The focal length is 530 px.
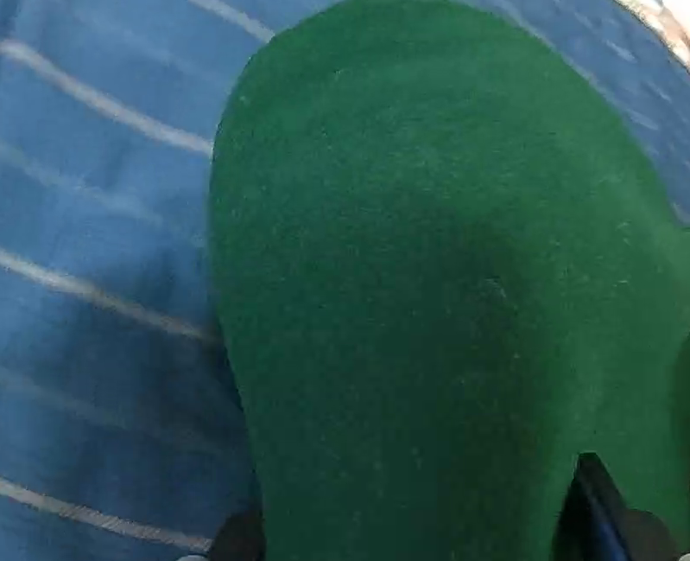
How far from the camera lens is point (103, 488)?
0.458 ft

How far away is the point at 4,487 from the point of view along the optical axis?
0.414 ft

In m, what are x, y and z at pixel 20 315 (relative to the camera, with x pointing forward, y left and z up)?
(0.144, 0.103, -0.008)

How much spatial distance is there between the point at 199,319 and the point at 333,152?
0.309ft

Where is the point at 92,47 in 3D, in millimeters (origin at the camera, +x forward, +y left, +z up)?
(176, 102, 90)

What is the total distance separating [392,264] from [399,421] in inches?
1.03

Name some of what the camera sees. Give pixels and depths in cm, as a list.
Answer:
- blue striped bedsheet (5, 124): 15.4 cm
- folded green garment (438, 288): 8.8 cm

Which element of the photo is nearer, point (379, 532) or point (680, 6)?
point (379, 532)

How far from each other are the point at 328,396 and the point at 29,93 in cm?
16.3

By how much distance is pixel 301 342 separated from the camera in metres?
0.089

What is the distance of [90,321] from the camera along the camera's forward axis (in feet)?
0.506

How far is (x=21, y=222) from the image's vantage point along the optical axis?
15.1 centimetres

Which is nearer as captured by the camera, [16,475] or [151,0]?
[16,475]

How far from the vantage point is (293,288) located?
0.298ft

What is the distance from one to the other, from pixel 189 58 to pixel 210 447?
0.479 ft

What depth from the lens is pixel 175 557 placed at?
14.2cm

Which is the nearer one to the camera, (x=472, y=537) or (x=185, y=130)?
(x=472, y=537)

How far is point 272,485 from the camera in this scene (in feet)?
0.278
